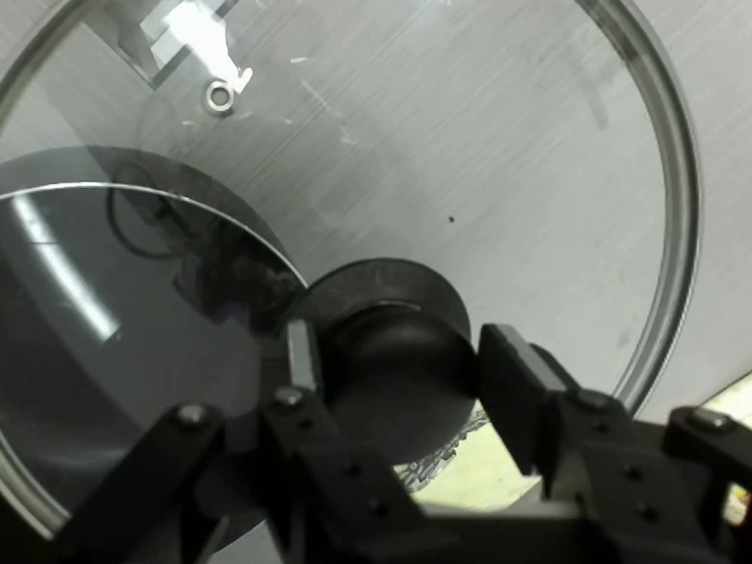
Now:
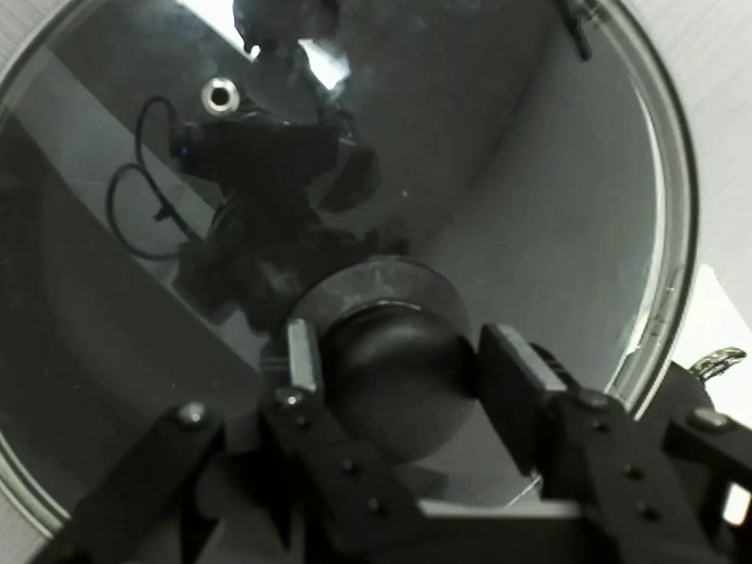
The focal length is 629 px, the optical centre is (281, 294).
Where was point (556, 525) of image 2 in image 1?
on the gripper
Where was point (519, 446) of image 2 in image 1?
on the gripper
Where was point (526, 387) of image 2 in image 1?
on the gripper
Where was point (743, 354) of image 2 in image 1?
hidden
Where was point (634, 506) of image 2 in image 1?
on the gripper
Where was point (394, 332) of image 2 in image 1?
moved
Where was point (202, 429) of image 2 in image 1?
on the gripper
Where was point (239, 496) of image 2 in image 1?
on the gripper
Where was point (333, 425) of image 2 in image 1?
on the gripper
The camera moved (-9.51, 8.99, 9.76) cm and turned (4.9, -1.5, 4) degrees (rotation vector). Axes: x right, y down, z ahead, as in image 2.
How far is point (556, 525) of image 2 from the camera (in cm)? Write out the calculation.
Same point in image 1: it moves with the camera, so can't triangulate
Estimated depth ~ 9.5 cm
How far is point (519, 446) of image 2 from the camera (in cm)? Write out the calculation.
Same point in image 1: it moves with the camera, so can't triangulate
Estimated depth ~ 14.4 cm
